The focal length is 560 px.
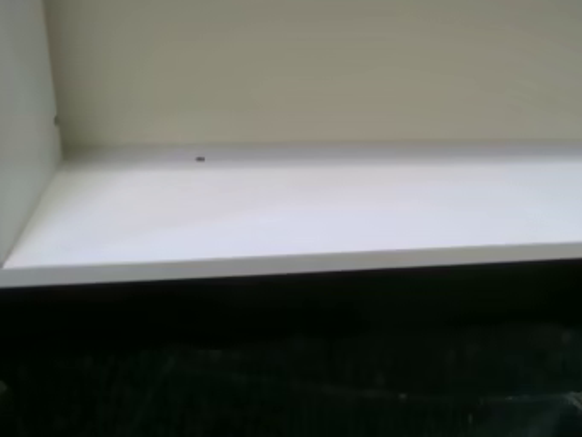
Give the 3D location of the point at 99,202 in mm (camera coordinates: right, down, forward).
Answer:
(-128, -11, 373)

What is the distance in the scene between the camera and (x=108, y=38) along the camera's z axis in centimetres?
43.8

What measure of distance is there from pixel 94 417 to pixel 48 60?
27.0 centimetres

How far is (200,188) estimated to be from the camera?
1.317ft

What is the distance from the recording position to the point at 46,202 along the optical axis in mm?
369

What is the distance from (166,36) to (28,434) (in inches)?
11.90

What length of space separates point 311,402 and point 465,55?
0.329 metres

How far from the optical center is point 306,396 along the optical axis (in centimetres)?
34.1

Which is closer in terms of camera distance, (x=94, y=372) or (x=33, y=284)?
(x=33, y=284)

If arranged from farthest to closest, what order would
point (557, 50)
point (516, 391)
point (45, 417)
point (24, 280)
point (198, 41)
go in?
point (557, 50)
point (198, 41)
point (516, 391)
point (45, 417)
point (24, 280)

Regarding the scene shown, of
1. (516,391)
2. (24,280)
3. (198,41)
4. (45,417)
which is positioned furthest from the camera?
(198,41)

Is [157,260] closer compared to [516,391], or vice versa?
[157,260]

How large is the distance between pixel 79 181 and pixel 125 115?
0.088m

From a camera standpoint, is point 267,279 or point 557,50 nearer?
point 267,279

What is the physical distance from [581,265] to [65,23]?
478mm

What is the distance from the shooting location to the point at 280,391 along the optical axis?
34.3 cm

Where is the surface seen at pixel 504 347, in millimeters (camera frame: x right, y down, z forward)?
(149, 90, 391)

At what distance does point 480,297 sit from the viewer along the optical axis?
445 millimetres

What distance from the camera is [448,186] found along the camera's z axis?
42.4 centimetres

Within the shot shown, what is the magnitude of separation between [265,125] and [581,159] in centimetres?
28.3

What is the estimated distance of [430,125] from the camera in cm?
52.1

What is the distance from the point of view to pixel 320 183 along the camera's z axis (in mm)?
421

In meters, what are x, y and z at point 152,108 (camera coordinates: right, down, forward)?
(-0.116, -0.092, 0.470)
